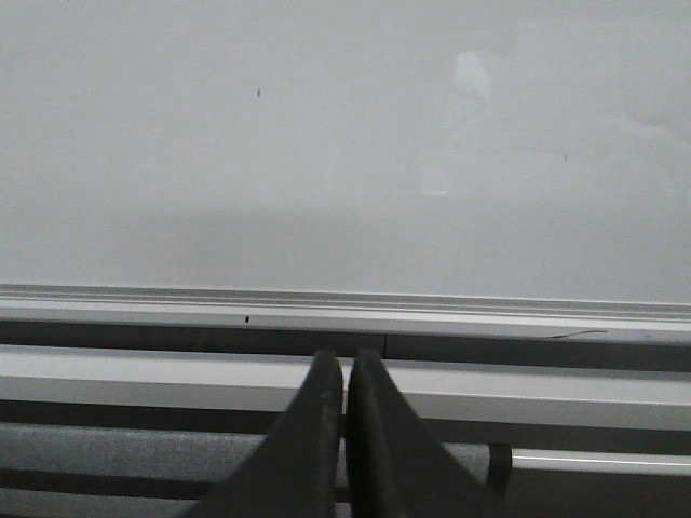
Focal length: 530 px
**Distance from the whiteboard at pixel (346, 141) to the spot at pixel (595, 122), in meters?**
0.093 m

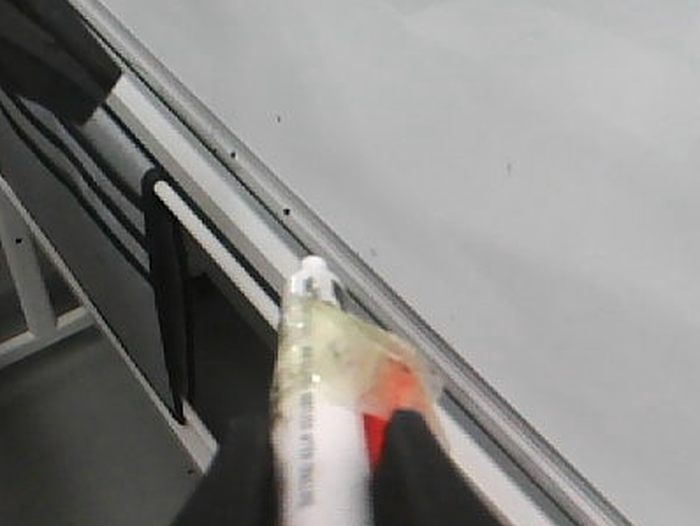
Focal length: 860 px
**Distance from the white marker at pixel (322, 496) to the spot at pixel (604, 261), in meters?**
0.175 m

